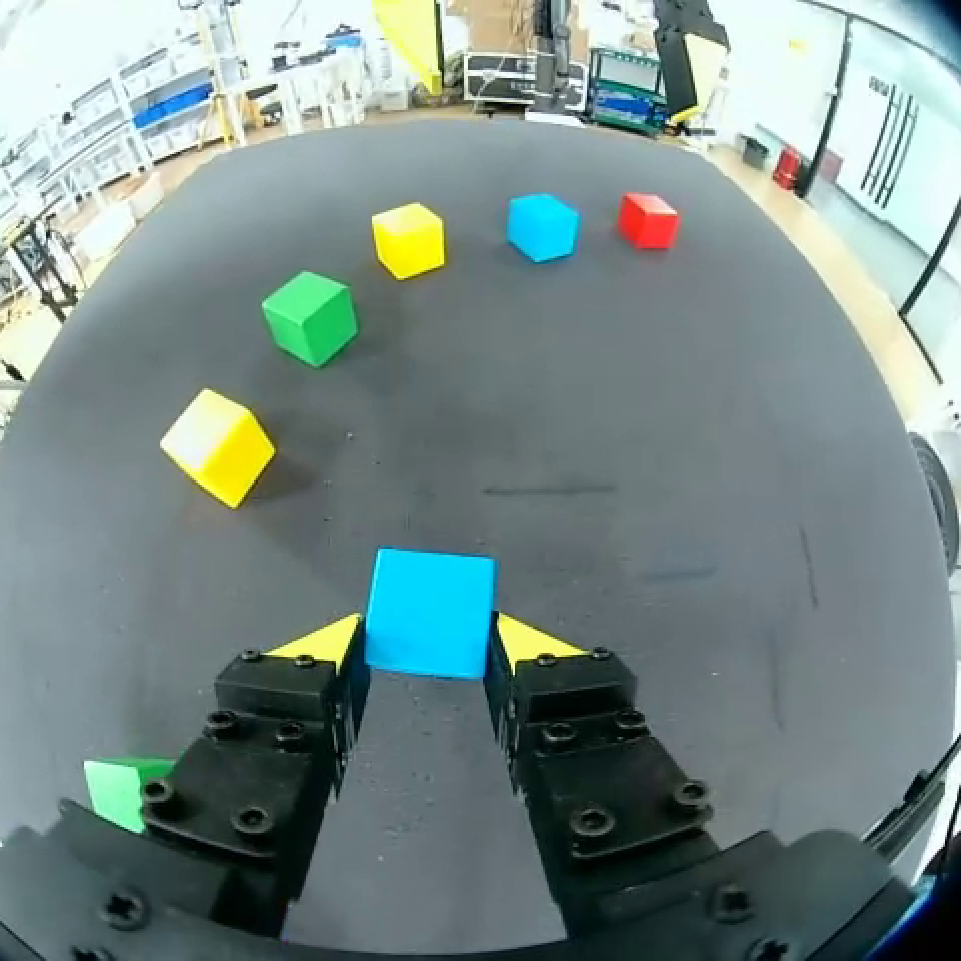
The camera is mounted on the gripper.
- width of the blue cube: 3.0 cm
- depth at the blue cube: 9.9 cm
